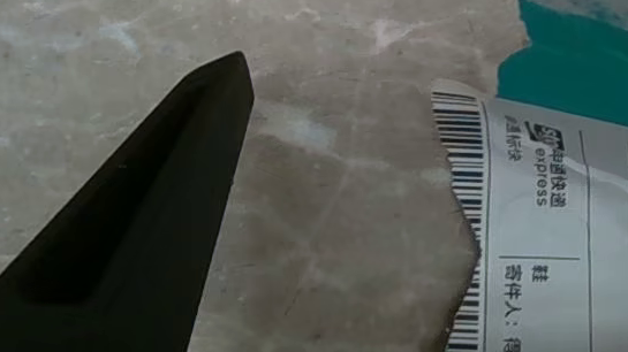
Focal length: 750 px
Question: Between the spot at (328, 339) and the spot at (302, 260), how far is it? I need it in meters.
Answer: 0.016 meters

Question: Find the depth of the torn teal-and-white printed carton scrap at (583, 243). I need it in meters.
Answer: 0.142 meters

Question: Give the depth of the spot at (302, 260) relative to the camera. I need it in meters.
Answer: 0.151 meters

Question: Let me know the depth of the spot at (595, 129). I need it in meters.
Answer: 0.145 meters

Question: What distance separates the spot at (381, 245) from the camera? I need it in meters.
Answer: 0.149 meters

